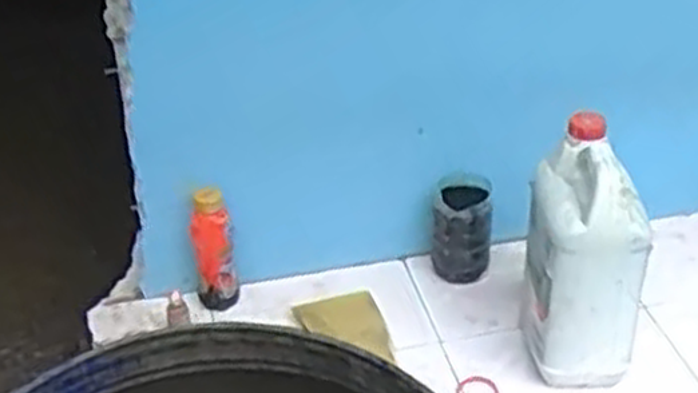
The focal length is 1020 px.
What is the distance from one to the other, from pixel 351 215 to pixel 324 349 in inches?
36.90

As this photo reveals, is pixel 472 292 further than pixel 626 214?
Yes

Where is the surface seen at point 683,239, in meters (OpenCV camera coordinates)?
(0.541, 0.070, 1.676)

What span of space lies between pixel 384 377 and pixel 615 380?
0.688 metres

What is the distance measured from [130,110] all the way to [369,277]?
46.1cm

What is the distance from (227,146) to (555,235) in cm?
57.3

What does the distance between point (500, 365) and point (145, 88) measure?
645mm

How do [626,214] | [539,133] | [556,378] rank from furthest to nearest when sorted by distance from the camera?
[539,133] → [556,378] → [626,214]

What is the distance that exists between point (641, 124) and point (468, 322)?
46.7 centimetres

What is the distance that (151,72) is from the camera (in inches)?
57.99

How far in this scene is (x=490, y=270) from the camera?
1596mm

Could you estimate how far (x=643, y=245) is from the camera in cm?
124.6

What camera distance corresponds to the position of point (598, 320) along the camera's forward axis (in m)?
1.304

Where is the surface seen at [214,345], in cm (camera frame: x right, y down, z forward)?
(-11.2, 12.4, 84.4)

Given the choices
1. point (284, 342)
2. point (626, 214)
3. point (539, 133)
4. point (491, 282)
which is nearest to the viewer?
point (284, 342)

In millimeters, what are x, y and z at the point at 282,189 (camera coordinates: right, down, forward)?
(-110, -12, 1681)

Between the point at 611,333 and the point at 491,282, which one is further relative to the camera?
the point at 491,282

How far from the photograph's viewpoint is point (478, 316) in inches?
61.96

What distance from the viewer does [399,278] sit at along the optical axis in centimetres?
162.5

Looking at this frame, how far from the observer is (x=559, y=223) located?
1.277 m

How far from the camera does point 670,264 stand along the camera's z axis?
162.6 centimetres

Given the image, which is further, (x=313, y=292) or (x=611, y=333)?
(x=313, y=292)

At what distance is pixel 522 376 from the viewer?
140.5cm
